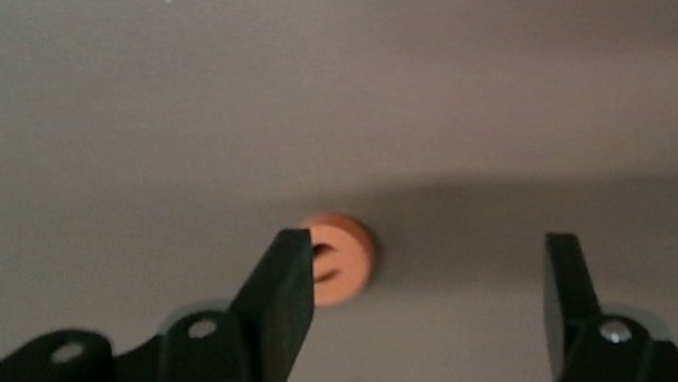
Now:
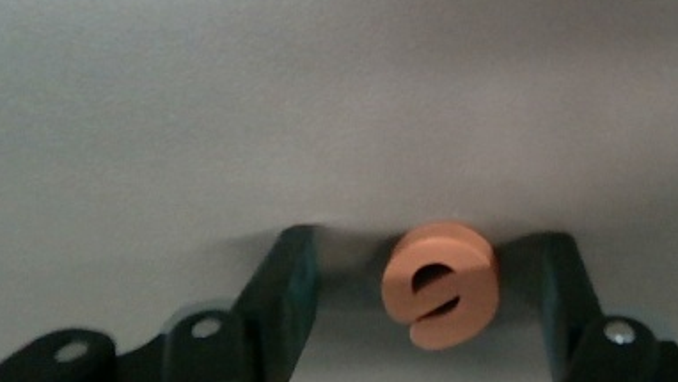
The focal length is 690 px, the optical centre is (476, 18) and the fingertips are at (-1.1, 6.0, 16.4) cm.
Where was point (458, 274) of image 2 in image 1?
[340, 252]
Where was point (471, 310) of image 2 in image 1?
[346, 279]
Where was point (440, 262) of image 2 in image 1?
[327, 242]
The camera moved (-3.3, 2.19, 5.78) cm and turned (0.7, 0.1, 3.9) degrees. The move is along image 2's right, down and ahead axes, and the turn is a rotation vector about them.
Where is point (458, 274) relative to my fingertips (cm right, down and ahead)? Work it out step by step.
In image 1: (340, 252)
Lens distortion: small
With the camera's turn undone = (340, 252) rotated by (-0.7, -0.1, -3.9) degrees = (355, 270)
Shift in x = 355 − 458 = -103 px
Pixels from centre = 355 − 476 = -121 px
Depth = (focal length × move right − pixels from centre × move ahead) / shift = (690 × (-3.3) − (-121) × 5.78) / (-103) = (-2277 − (-699.38)) / (-103) = -1577.62 / (-103) = 15.3 cm
Right of the camera = (x − centre x) × depth / focal length = (458 − 476) × 15.3 / 690 = -0.4 cm
Down from the camera = (y − centre y) × depth / focal length = (274 − 18) × 15.3 / 690 = 5.7 cm
Offset = (right, down, depth) − fingertips = (-0.4, 5.7, 15.3) − (-1.1, 6.0, 16.4) = (0.7, -0.3, -1.1) cm
Between the fingers? yes
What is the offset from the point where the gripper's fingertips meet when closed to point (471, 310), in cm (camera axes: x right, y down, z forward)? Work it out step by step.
In image 1: (346, 279)
Lens distortion: small
With the camera's turn undone = (346, 279) rotated by (-0.7, -0.1, -3.9) degrees = (363, 297)
Shift in x = 363 − 471 = -108 px
Pixels from centre = 363 − 476 = -113 px
Depth = (focal length × move right − pixels from centre × move ahead) / shift = (690 × (-3.3) − (-113) × 5.78) / (-108) = (-2277 − (-653.14)) / (-108) = -1623.86 / (-108) = 15.0 cm
Right of the camera = (x − centre x) × depth / focal length = (471 − 476) × 15.0 / 690 = -0.1 cm
Down from the camera = (y − centre y) × depth / focal length = (310 − 18) × 15.0 / 690 = 6.3 cm
Offset = (right, down, depth) − fingertips = (-0.1, 6.3, 15.0) − (-1.1, 6.0, 16.4) = (1.0, 0.3, -1.4) cm
Between the fingers? yes
